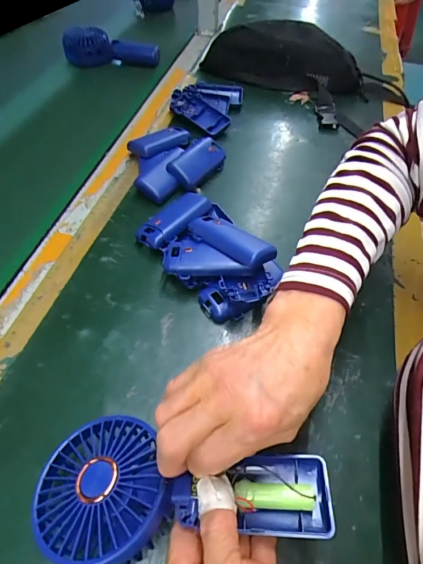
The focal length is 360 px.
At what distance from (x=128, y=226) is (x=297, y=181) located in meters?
0.241

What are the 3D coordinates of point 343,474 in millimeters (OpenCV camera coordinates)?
(102, 149, 280)

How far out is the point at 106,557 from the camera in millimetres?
196

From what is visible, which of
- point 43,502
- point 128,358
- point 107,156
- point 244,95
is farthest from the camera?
point 244,95

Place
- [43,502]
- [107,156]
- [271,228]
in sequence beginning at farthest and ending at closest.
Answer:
[107,156], [271,228], [43,502]

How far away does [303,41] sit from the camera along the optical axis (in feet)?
2.189

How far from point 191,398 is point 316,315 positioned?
9.6 cm

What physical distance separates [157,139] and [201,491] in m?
0.450

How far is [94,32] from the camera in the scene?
2.397 ft

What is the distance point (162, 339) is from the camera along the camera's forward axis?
0.344 meters

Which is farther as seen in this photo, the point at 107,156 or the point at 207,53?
the point at 207,53

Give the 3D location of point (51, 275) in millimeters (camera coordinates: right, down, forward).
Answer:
(-167, -7, 377)

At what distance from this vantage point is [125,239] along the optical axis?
424mm

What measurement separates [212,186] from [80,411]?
0.316 m

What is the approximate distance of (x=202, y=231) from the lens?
37.5 centimetres

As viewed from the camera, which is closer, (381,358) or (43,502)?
(43,502)

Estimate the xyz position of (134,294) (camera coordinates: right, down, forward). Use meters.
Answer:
(-0.080, 0.013, 0.375)

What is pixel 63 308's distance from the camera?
36.1cm

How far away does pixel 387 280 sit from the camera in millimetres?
391

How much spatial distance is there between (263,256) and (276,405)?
17.5 cm

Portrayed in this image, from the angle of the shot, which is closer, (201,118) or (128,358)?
(128,358)

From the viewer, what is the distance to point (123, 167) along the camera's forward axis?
0.502m

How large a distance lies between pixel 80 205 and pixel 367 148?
332 millimetres
